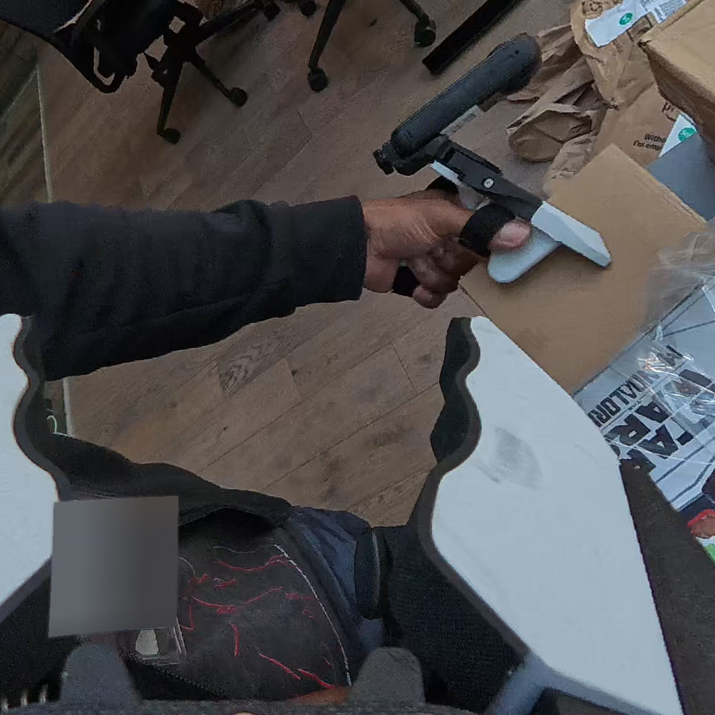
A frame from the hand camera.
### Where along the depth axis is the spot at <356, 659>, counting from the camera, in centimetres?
31.5 centimetres.

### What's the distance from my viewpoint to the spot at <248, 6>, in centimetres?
221.4 centimetres.

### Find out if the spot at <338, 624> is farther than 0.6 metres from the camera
No.

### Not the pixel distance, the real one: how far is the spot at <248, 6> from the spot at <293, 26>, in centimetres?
22.9 centimetres.

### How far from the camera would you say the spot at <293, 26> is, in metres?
2.171 metres.

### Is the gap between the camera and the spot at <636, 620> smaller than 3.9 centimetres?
No.

